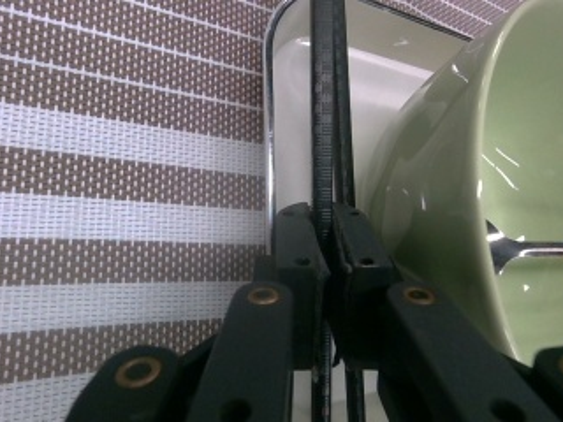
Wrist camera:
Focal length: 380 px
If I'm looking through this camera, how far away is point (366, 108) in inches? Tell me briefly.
Along the camera's viewing axis, point (366, 108) is 5.9 in out.
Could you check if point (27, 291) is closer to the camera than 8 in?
yes
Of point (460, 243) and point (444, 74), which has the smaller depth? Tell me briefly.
Between point (460, 243) and point (444, 74), the one that comes first in depth is point (460, 243).
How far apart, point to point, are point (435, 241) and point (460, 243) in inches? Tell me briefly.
The distance of point (435, 241) from point (460, 243) is about 0.3 in.
